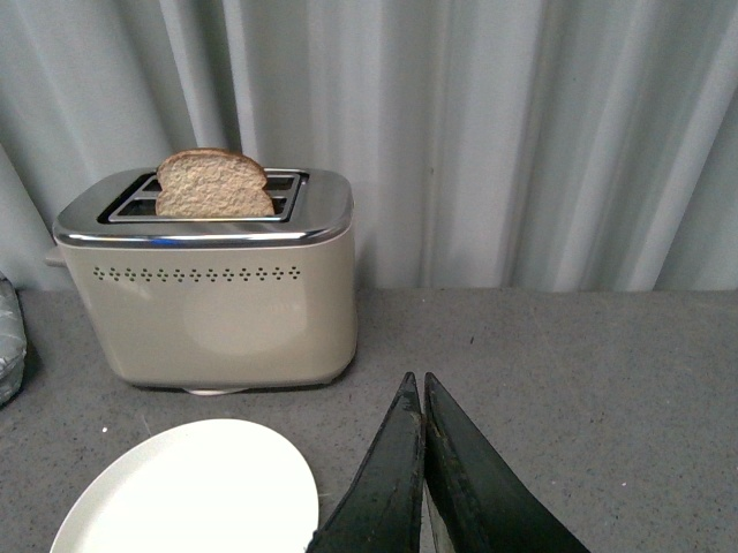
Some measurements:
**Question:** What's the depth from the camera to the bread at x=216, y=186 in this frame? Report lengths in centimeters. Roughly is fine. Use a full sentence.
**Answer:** The camera sees the bread at x=216, y=186 at a depth of 39 centimetres.

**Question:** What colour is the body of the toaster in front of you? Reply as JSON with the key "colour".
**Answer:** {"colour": "cream"}

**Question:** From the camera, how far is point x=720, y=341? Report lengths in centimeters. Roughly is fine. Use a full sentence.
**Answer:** The camera is separated from point x=720, y=341 by 53 centimetres.

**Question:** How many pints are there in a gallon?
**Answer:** Eight pints

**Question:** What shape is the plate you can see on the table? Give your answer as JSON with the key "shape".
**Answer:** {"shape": "round"}

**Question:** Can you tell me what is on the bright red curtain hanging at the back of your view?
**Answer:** The curtain at the back is pale grey, not bright red, and it looks plain.

